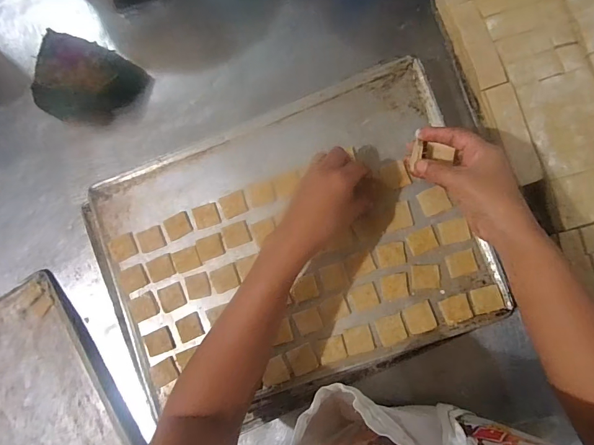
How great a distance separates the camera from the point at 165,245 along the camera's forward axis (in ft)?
1.650

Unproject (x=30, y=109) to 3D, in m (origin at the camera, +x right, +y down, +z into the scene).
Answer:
(-0.381, -0.158, 0.594)

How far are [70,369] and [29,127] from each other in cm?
35.9

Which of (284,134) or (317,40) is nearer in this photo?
(284,134)

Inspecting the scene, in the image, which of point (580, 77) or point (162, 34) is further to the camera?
point (162, 34)

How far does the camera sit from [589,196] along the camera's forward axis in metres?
0.416

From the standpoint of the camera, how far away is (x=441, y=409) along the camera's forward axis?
0.731 m

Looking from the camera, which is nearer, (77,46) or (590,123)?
(590,123)

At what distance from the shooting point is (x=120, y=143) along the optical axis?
0.561m

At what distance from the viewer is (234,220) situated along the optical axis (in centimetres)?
49.1

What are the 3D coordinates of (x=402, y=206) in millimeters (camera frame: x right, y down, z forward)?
(127, -17, 450)

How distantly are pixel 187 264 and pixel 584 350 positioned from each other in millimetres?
450

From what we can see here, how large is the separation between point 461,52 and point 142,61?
425 millimetres

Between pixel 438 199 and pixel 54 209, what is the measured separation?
53.5cm

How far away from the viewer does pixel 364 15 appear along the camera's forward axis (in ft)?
1.769

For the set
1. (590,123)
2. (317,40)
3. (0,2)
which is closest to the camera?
(590,123)

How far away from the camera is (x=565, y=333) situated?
13.10 inches

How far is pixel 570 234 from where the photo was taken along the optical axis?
1.359 ft

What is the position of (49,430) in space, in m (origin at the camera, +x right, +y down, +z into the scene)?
(-0.360, 0.306, 0.551)

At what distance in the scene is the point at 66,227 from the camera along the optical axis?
0.576 metres

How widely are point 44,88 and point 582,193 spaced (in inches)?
28.06

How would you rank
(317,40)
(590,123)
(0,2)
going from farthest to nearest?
(0,2), (317,40), (590,123)

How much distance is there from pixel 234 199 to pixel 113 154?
0.200 meters
